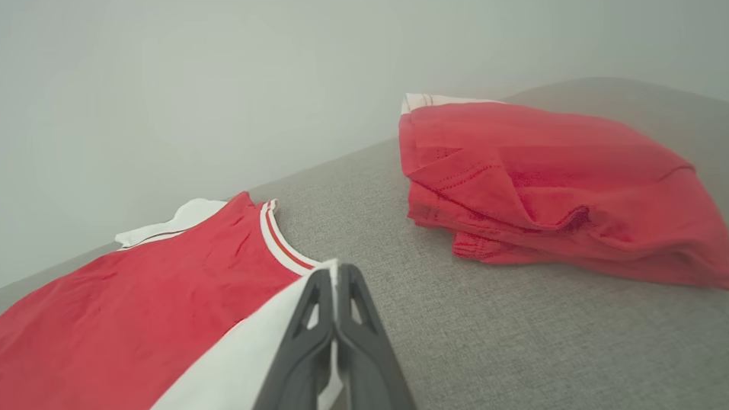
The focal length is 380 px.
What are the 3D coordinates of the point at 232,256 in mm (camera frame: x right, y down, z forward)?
(-108, 42, 298)

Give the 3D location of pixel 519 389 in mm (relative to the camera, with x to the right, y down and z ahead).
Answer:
(68, 81, 164)

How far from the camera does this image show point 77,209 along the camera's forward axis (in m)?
0.620

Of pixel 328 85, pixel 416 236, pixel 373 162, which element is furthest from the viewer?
pixel 328 85

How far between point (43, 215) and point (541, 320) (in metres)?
0.786

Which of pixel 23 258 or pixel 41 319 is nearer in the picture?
pixel 41 319

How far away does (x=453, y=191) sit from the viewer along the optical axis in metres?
0.225

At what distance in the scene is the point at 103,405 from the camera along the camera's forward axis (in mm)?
197

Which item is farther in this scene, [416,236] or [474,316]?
[416,236]

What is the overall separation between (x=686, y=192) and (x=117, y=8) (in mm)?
649

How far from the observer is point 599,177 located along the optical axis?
219 mm

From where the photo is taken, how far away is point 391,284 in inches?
9.17

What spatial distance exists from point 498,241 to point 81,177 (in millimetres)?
674

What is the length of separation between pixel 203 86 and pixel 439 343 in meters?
0.540

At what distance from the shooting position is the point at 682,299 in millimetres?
187

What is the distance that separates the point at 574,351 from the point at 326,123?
0.519m

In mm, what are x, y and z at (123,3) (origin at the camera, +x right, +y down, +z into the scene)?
(-331, -278, 510)

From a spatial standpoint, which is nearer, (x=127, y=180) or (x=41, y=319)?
(x=41, y=319)

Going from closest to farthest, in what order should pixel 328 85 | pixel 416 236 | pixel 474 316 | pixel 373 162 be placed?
1. pixel 474 316
2. pixel 416 236
3. pixel 373 162
4. pixel 328 85

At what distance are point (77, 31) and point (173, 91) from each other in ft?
0.474

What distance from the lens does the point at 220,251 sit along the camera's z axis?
31.0 cm

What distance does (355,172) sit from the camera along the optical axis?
0.394 metres

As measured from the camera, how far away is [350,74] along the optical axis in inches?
23.71
